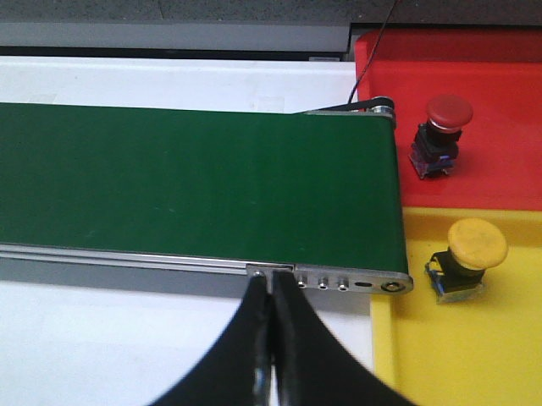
Checking the point at (x=102, y=91) against the point at (x=384, y=393), the one with less depth is the point at (x=384, y=393).
Looking at the point at (x=306, y=87) and the point at (x=57, y=251), the one further back is the point at (x=306, y=87).
Comparing the point at (x=218, y=26) with the point at (x=530, y=305), the object at greater depth is the point at (x=218, y=26).
The vector from the point at (x=57, y=251) to the point at (x=384, y=393) has a length of 30cm.
